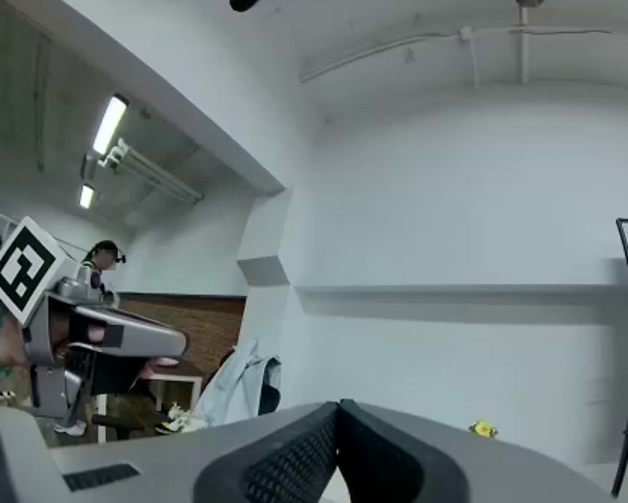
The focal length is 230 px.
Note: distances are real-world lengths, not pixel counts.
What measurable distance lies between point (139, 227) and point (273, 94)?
461.9 centimetres

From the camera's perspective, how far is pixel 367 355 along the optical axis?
1113 mm

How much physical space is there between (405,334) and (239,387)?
840mm

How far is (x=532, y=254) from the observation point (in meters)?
0.746

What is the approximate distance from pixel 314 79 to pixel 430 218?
63.29 inches

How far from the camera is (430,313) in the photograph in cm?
102.9

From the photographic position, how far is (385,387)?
3.221ft

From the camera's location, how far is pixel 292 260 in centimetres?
142.0

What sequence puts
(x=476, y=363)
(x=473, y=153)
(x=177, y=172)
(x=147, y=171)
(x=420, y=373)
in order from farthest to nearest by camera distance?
(x=177, y=172), (x=147, y=171), (x=473, y=153), (x=420, y=373), (x=476, y=363)

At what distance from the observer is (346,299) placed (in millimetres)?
1336

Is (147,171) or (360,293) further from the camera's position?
(147,171)

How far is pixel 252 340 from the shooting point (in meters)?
1.004

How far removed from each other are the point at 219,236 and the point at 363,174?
1556mm

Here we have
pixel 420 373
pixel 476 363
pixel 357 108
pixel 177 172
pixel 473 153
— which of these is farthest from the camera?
pixel 177 172

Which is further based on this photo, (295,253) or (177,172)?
(177,172)

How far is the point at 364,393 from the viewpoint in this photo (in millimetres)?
1024

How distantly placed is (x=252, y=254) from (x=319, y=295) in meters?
0.503

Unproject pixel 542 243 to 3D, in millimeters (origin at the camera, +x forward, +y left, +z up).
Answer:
(735, -1016, 79)

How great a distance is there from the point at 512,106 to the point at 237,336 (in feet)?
8.818

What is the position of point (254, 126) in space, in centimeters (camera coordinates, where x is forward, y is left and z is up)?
(144.2, 39.9, 82.4)

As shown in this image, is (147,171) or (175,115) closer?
(175,115)

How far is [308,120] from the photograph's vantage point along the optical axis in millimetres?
1920

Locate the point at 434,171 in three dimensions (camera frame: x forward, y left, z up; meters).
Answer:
(1.221, -0.688, 0.494)
